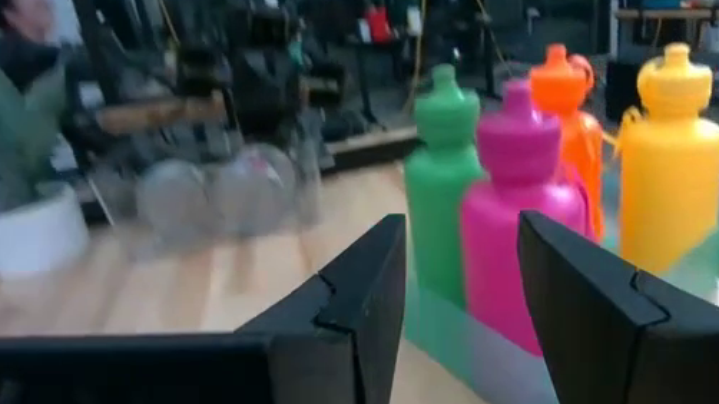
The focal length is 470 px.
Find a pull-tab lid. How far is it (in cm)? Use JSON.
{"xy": [675, 80], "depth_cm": 32.6}
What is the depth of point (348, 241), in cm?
52.7
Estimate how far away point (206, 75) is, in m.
0.508
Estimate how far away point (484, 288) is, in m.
0.278
